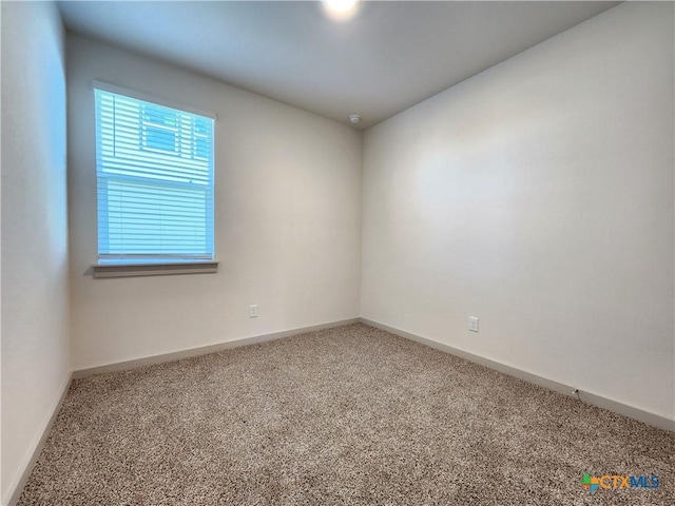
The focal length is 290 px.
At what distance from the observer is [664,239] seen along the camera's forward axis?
1.59 m

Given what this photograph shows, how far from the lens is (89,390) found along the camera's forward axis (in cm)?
192

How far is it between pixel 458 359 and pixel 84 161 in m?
3.35

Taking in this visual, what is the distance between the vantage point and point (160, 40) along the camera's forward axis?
2066mm

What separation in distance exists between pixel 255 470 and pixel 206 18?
8.52 feet

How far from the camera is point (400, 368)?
7.73ft

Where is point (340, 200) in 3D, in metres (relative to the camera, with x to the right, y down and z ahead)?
(0.03, -0.63, 3.47)

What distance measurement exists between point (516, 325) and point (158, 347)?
291 cm

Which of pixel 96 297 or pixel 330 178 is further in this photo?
pixel 330 178

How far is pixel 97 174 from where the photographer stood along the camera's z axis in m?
2.12

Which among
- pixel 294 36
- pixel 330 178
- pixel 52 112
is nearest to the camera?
pixel 52 112

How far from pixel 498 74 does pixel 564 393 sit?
246 centimetres

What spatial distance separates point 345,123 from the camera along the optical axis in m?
3.46

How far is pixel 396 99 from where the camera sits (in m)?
2.88

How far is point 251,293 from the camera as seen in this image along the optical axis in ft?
9.41

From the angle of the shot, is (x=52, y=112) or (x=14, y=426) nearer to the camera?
(x=14, y=426)

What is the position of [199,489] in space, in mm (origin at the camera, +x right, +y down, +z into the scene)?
(-560, 964, 1164)

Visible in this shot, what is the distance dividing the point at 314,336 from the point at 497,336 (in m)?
1.76

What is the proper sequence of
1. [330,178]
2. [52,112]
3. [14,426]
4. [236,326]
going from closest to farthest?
1. [14,426]
2. [52,112]
3. [236,326]
4. [330,178]

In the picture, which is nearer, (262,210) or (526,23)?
(526,23)

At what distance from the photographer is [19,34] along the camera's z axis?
1.21 meters

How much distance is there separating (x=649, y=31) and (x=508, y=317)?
76.3 inches

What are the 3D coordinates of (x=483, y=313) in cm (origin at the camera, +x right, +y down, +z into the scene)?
(125, 52, 244)
